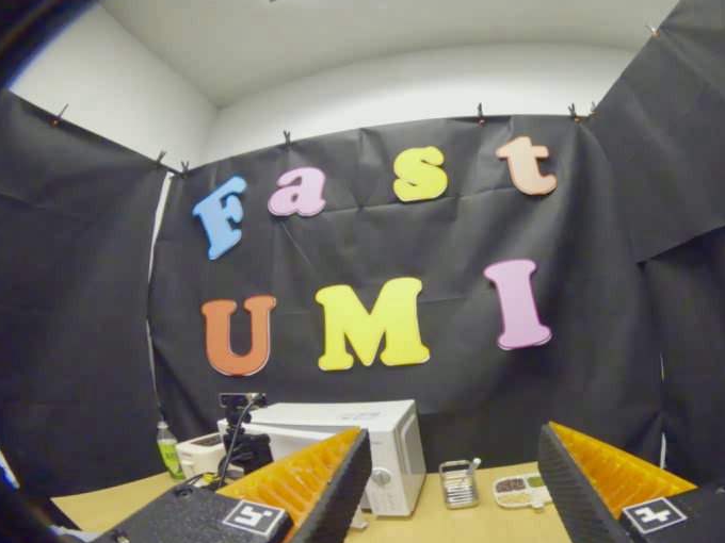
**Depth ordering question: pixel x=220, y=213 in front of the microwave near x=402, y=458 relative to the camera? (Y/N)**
N

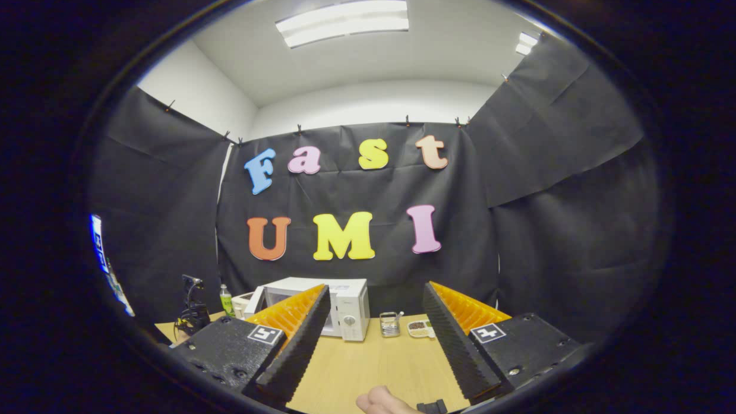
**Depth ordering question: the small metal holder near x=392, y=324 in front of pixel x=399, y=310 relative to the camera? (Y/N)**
Y

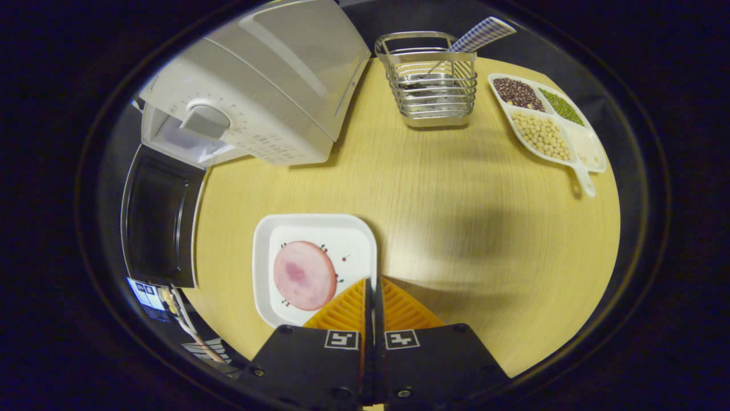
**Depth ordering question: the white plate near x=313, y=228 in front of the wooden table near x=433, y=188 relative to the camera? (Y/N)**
N

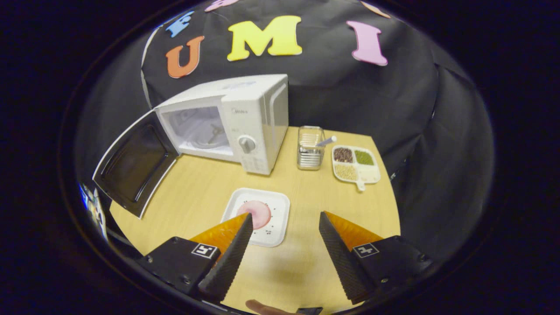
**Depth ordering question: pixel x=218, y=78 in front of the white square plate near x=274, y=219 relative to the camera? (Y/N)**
N

